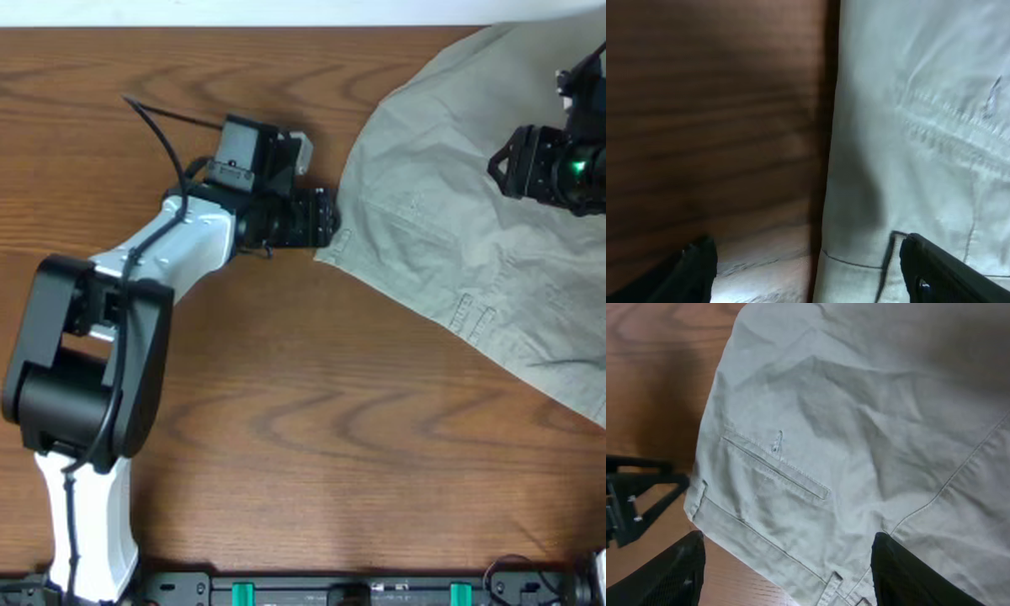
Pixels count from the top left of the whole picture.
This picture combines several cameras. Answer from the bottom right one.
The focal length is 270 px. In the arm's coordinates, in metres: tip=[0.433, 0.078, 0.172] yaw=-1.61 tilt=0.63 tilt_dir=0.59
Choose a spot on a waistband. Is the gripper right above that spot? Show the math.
Waistband: at (757, 539)
Where the gripper would land: (863, 502)
Offset right in the image ≈ -0.114 m
Offset up in the image ≈ -0.046 m
Image right, in the arm's axes = (cos(yaw), sin(yaw)) = (cos(-1.61), sin(-1.61)) = (-0.039, -0.999)
Image up, in the arm's axes = (-sin(yaw), cos(yaw)) = (0.999, -0.039)
Move = offset right · image right + offset up · image up = -0.114 · (-0.039, -0.999) + (-0.046) · (0.999, -0.039) = (-0.042, 0.116) m
New position = tip + move = (0.433, 0.078) + (-0.042, 0.116) = (0.391, 0.194) m
Length of the move = √((-0.042)² + 0.116²) = 0.123 m
Lined up (within 0.02 m)? 0.123 ≥ 0.02, so no
